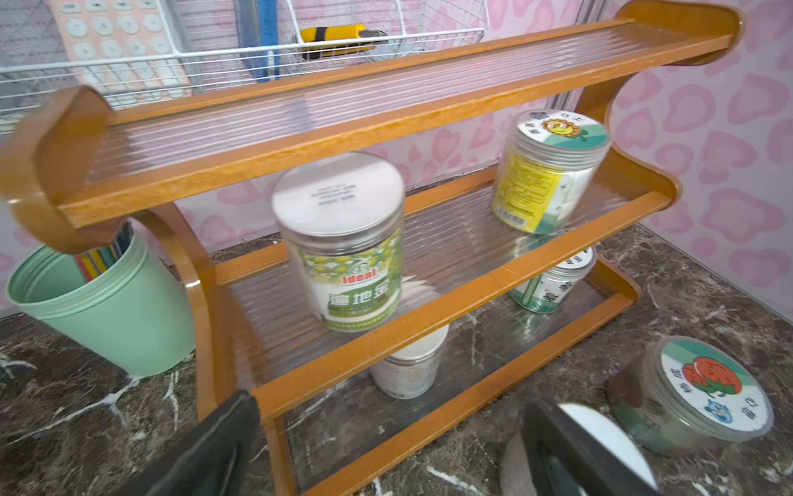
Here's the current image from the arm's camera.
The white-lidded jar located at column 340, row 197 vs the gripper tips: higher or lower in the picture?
higher
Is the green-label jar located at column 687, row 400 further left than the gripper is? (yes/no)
no
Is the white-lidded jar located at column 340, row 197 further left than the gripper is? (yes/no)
yes
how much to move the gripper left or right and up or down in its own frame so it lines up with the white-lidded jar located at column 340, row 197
left 28 mm, up 38 mm
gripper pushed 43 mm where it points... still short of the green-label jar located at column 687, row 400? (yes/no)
yes
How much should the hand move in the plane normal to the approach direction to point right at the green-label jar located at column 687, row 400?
right 265 mm, down 135 mm
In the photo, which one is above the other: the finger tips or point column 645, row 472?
the finger tips
